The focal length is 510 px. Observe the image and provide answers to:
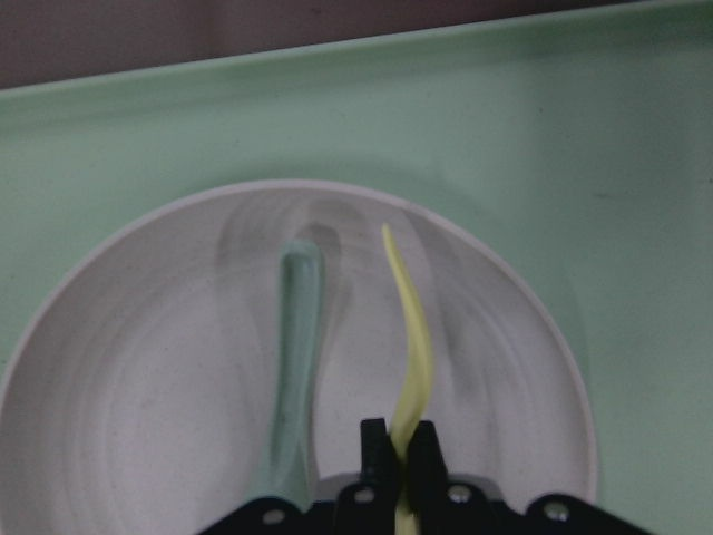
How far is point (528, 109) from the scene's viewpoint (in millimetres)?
185

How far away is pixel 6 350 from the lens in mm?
185

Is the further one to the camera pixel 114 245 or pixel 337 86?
pixel 337 86

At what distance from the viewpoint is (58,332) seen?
16.5cm

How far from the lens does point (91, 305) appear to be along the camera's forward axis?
0.560 feet

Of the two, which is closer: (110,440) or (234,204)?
(234,204)

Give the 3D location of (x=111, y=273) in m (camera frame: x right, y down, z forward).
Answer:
(-0.083, 0.003, 0.170)

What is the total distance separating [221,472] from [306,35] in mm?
160

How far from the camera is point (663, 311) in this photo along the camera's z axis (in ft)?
0.630

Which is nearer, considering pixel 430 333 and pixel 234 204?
pixel 234 204

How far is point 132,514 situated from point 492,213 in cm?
17.1

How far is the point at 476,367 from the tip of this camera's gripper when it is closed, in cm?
4.8

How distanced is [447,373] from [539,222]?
0.213 feet

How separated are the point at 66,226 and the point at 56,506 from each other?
0.098 meters

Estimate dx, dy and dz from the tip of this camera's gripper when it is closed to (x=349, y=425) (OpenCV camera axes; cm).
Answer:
(-1.6, -0.1, 2.9)

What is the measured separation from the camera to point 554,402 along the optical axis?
190 mm

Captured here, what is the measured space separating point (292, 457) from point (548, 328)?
0.104m

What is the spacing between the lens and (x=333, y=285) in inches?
7.25

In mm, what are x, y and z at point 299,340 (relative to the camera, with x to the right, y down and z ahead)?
(-23, 27, 185)

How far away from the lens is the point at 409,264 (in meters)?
0.184

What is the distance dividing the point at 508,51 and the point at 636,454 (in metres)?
0.158

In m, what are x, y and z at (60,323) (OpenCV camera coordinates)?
(-0.097, 0.019, 0.165)

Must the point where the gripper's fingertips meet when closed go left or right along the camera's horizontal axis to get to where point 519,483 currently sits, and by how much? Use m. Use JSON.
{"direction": "right", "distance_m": 0.048}

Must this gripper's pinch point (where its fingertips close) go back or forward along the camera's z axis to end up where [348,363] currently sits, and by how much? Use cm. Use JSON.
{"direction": "forward", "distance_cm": 2.7}

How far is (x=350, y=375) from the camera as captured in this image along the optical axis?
0.187 m
